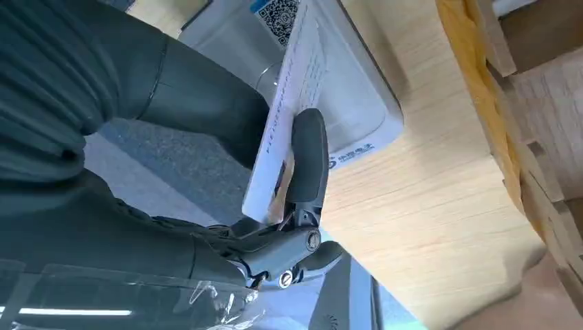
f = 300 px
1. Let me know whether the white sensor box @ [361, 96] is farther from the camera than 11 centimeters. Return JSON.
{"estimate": true}
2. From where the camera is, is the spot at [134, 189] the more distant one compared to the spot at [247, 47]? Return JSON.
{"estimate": true}
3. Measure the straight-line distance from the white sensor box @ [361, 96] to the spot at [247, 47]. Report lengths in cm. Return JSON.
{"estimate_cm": 6.7}
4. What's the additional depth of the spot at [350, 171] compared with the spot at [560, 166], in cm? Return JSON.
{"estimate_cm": 10.4}
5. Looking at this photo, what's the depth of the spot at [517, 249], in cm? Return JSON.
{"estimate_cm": 31.5}
